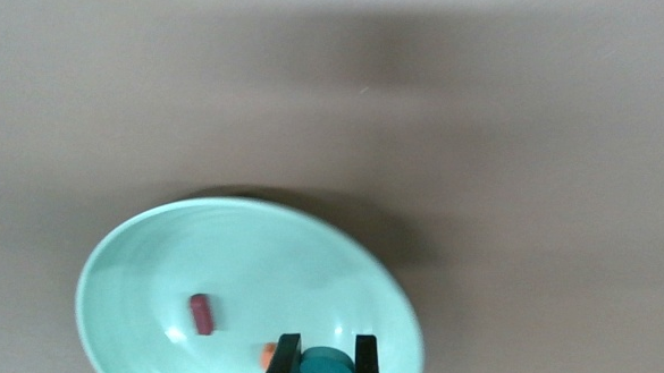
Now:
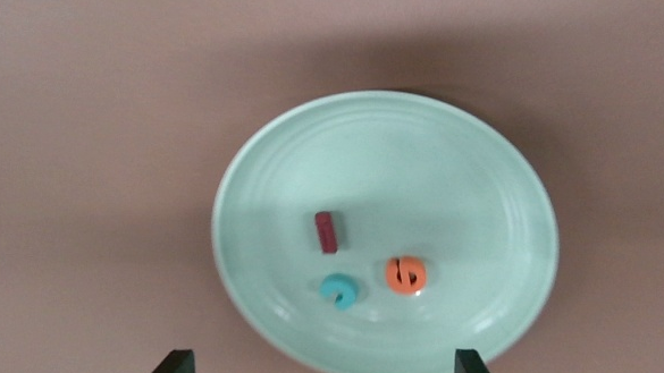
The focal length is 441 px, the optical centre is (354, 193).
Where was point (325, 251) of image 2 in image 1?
[199, 331]
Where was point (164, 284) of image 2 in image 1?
[34, 339]
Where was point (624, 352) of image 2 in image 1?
out of view
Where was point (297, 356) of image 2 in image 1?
out of view
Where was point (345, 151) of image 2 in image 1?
[223, 241]
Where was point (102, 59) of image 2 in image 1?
out of view
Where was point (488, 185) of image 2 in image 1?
[363, 292]
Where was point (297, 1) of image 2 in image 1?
[180, 92]
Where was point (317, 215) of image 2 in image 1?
[193, 298]
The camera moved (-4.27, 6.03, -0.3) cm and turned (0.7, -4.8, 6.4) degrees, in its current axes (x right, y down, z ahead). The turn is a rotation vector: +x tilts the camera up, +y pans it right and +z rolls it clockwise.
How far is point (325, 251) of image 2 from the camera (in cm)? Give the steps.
Match in image 1: (199, 331)
Lens distortion: small
Corrected for the turn = (199, 331) rotated by (-0.7, 4.8, -6.4) degrees = (255, 348)
Parallax in y = 348 − 251 = 97 px
Pixels from centre = 348 − 193 = 155 px
Depth = (focal length × move down − pixels from centre × move ahead) ÷ parallax = (441 × 6.03 − 155 × (-0.3)) ÷ 97 = (2659.23 − (-46.5)) ÷ 97 = 2705.73 ÷ 97 = 27.9 cm
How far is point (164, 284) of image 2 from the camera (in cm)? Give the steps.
Match in image 1: (34, 339)
Lens distortion: small
Corrected for the turn = (34, 339) rotated by (-0.7, 4.8, -6.4) degrees = (103, 368)
Parallax in y = 368 − 284 = 84 px
Pixels from centre = 368 − 193 = 175 px
Depth = (focal length × move down − pixels from centre × move ahead) ÷ parallax = (441 × 6.03 − 175 × (-0.3)) ÷ 84 = (2659.23 − (-52.5)) ÷ 84 = 2711.73 ÷ 84 = 32.3 cm
